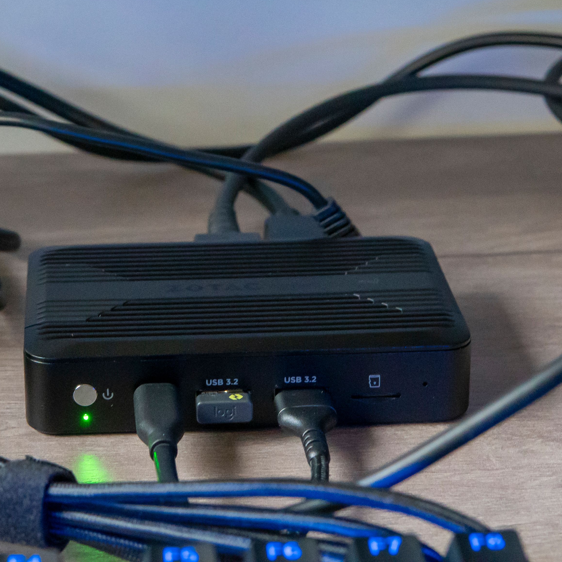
> I want to know how far point (345, 2) is from the camera.
a. 327 mm
b. 619 mm
b. 619 mm
> Find the depth of the black mini pc chassis at (241, 332).
a. 458 mm
b. 255 mm
c. 142 mm
a. 458 mm
> How far away from the viewer does point (420, 197) sit?
a. 2445 mm
b. 5017 mm
c. 580 mm
d. 1191 mm
c. 580 mm
> How far does the camera sit from point (242, 33)?
a. 619 mm
b. 310 mm
c. 155 mm
a. 619 mm
> Measure the straight-line distance from point (345, 2) to the black mini pc chassis at (241, 332).
a. 395 mm
b. 190 mm
b. 190 mm
> How far is point (215, 315) from where the picture was taken?
a. 866 mm
b. 465 mm
c. 250 mm
d. 134 mm
b. 465 mm
